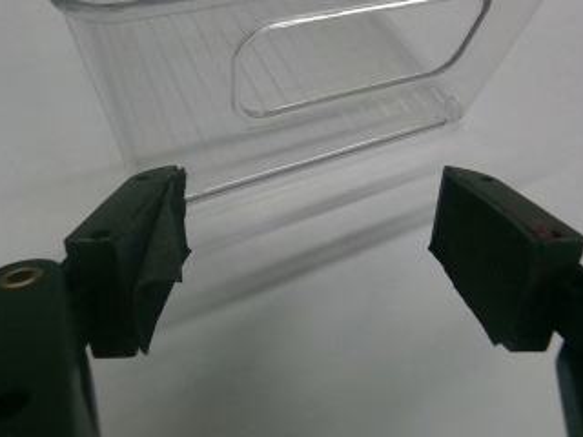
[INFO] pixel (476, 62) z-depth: 0.217 metres
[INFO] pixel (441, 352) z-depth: 0.137 metres
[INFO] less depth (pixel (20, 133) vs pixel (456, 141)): pixel (20, 133)
